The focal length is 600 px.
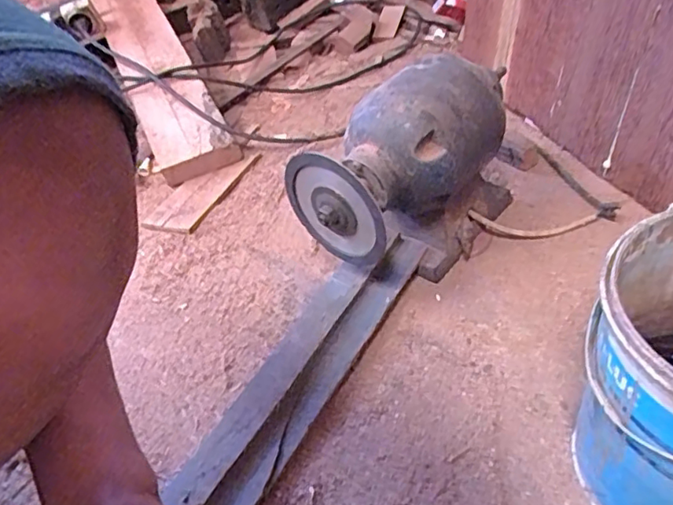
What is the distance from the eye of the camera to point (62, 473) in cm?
31.0

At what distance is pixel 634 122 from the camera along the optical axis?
2.302 ft

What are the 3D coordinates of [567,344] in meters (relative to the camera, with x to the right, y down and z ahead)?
(0.218, 0.087, 0.555)

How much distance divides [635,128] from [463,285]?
0.30 m

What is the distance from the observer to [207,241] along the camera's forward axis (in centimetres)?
76.0

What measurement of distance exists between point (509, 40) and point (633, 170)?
10.97 inches

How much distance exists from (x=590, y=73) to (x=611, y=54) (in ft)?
0.16

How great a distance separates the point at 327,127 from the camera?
0.97 m

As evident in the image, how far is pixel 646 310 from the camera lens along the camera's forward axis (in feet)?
1.50

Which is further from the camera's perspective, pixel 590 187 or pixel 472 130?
pixel 590 187

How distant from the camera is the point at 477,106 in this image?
584mm

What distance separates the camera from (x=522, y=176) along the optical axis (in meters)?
0.79

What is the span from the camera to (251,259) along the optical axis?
0.72m

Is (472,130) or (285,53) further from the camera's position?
(285,53)

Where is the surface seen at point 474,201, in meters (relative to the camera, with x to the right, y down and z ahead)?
(0.161, -0.059, 0.691)

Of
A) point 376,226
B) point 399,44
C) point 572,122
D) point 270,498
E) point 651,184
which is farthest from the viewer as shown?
point 399,44

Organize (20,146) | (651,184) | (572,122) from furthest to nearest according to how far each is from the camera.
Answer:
(572,122) → (651,184) → (20,146)

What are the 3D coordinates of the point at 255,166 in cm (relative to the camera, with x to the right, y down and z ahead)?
(-11.8, -12.5, 88.3)

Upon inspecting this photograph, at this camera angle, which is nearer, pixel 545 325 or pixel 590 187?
pixel 545 325

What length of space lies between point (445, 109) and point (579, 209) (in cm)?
25.1

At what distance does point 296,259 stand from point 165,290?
15.1 centimetres

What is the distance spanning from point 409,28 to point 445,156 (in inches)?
30.46

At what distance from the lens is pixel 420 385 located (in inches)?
21.51
